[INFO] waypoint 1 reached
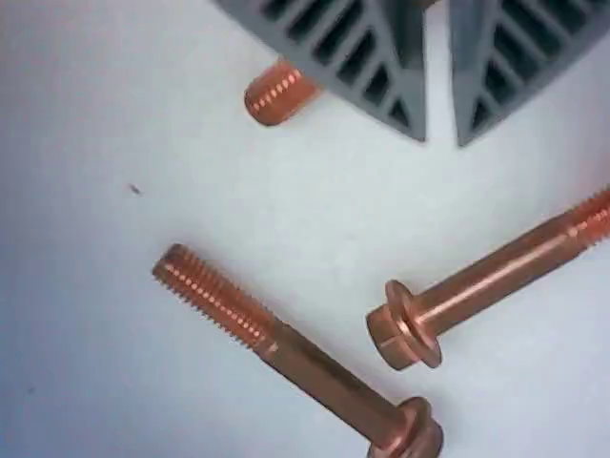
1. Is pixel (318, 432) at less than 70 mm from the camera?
no
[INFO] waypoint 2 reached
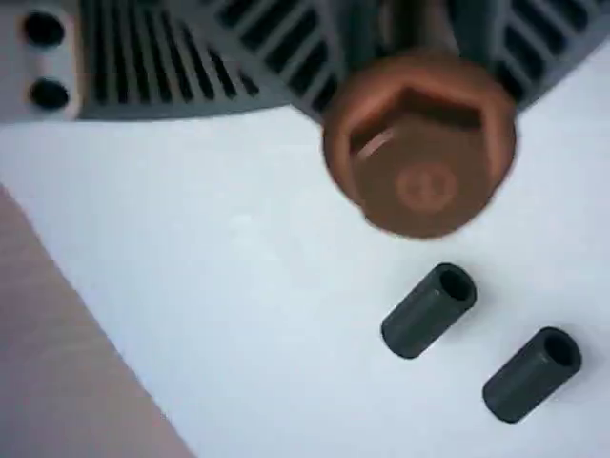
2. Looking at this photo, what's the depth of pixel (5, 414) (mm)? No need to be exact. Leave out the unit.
186
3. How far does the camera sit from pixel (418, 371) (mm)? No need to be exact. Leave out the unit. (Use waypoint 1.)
163
